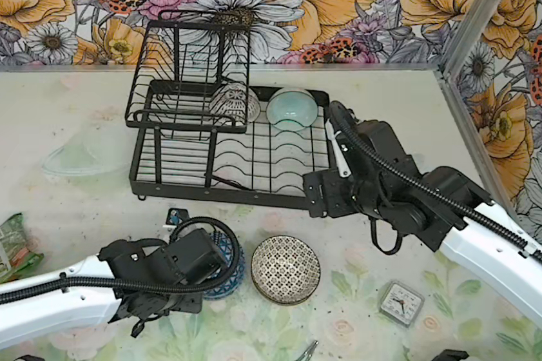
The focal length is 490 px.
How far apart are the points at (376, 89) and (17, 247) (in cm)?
89.4
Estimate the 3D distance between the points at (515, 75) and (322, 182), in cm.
62.5
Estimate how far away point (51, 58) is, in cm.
126.5
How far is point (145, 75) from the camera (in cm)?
88.3
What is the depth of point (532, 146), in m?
0.983
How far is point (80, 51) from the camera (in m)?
1.252
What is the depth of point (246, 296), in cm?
87.6
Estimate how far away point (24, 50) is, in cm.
124.1
